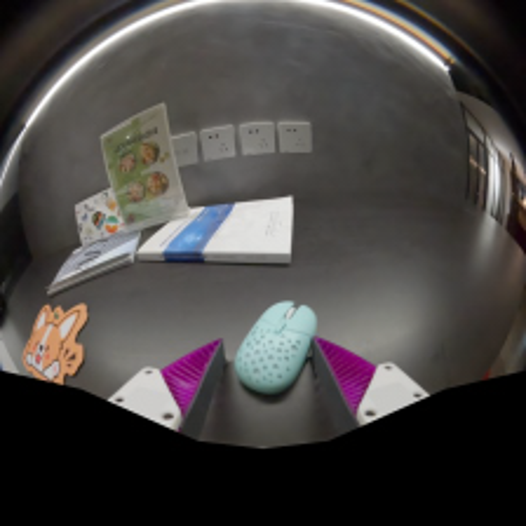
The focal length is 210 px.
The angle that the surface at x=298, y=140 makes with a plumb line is 1°.
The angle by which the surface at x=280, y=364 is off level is 34°.
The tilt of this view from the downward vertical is 56°.
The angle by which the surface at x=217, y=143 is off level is 89°.
